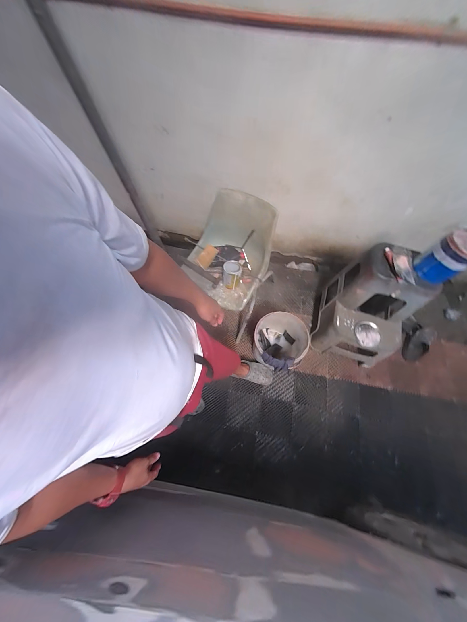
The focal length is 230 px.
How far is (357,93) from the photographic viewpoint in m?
0.985

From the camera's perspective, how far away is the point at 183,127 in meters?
1.171

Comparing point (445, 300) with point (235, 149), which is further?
point (445, 300)

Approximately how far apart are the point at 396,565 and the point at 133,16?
2.004 m

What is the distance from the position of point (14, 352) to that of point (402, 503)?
1.872 m

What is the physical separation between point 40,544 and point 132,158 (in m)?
1.653

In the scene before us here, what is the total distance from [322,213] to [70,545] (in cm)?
185.5

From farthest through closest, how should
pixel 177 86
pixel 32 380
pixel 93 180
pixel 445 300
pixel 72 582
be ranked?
pixel 445 300 > pixel 177 86 > pixel 72 582 > pixel 93 180 > pixel 32 380

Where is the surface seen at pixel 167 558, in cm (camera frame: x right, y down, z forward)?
(-14.5, 54.3, 49.9)

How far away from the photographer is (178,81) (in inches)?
39.55

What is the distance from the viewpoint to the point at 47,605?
38.4 centimetres

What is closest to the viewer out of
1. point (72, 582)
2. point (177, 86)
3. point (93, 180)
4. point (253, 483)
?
point (93, 180)

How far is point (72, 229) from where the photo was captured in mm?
212

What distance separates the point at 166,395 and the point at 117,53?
1.441m

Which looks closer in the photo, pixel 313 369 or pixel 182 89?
pixel 182 89

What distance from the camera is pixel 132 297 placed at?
0.276 m

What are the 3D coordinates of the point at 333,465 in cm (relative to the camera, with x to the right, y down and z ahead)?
(54.8, 85.0, 125.3)

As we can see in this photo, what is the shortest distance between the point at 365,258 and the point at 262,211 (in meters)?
0.597

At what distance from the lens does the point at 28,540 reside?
0.480 meters

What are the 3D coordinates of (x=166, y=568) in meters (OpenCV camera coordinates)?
(-0.140, 0.540, 0.476)

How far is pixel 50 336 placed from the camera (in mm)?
198

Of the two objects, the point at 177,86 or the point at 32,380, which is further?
the point at 177,86

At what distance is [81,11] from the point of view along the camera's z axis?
0.897m
